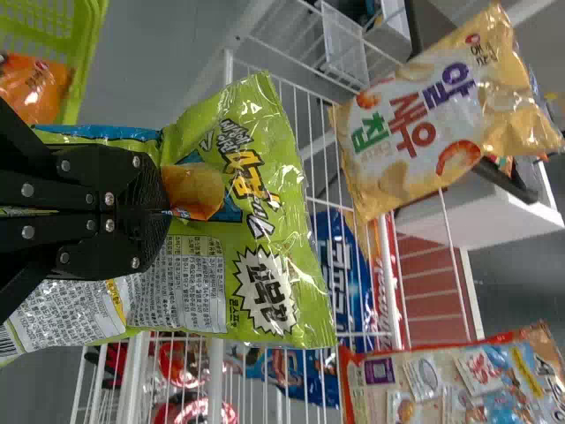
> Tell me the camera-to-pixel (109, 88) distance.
1.330 m.
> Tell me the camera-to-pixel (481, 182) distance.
1.612 m.
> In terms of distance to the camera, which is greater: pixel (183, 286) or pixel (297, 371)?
Pixel (297, 371).
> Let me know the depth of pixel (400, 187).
0.434 m.
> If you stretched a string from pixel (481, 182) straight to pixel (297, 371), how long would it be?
1.506 m.
